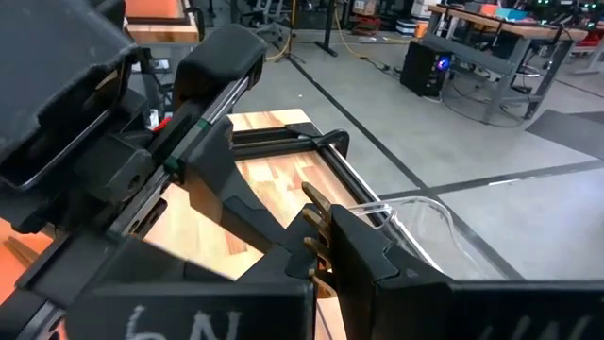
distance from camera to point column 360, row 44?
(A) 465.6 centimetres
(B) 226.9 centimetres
A
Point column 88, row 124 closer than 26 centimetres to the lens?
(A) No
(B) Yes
B
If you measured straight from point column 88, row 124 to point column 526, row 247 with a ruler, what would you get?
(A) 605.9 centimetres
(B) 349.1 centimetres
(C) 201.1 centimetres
C
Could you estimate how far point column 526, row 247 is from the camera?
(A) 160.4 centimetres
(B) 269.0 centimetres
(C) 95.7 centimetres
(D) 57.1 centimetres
A
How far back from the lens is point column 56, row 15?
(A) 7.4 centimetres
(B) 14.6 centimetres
A
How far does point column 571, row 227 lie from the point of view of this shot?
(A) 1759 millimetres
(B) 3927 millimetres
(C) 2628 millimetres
A
